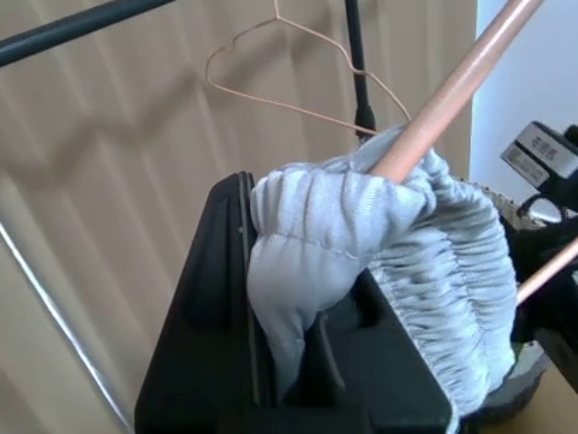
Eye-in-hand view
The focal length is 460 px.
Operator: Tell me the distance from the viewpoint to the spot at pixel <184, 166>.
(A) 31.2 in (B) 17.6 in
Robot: A
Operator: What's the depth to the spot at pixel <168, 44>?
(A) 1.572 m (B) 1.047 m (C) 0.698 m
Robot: C
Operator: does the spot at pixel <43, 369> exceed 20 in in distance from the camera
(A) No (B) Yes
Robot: B
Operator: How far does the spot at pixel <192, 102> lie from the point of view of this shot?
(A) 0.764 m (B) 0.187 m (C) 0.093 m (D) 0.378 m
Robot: A
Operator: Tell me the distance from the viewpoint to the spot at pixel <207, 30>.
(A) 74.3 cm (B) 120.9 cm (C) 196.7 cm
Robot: A
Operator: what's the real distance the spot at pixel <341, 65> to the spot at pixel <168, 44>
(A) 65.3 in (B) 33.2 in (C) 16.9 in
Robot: C
